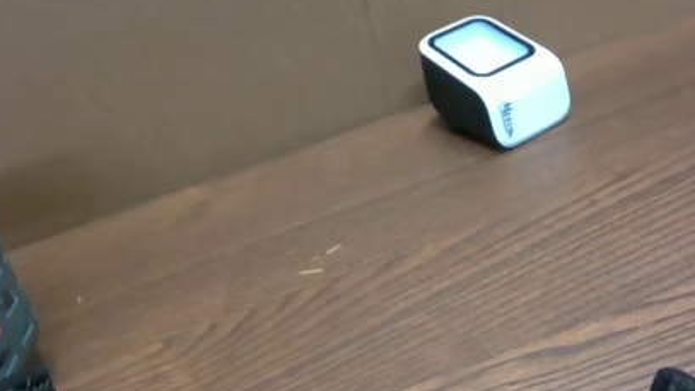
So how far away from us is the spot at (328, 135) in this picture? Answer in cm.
64.2 centimeters
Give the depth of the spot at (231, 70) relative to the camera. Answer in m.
0.591 meters
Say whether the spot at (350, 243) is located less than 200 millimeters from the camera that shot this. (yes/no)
No
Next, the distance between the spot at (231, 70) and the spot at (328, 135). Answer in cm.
13.0 centimeters
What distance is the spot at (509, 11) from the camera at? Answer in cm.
61.9 centimeters
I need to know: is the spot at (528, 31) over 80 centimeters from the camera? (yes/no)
No
